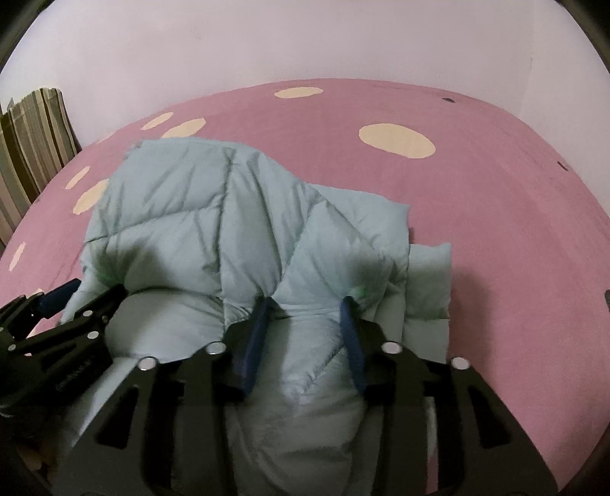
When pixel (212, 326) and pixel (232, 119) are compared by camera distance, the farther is pixel (232, 119).
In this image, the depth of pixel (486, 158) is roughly 9.9 inches.
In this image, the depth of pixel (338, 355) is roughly 4.0 inches.
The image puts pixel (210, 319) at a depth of 4.5 inches.
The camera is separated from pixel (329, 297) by 4.7 inches.
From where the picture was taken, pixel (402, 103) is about 14.8 inches away.
